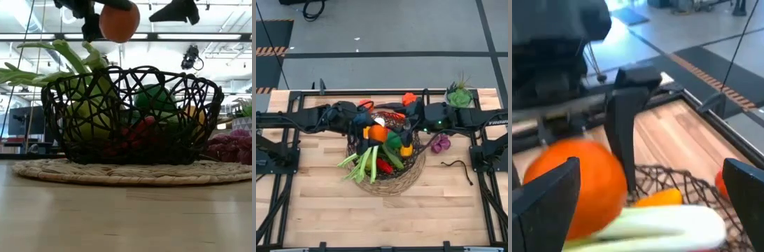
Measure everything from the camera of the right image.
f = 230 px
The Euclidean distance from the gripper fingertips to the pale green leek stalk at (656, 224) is 20.2 centimeters.
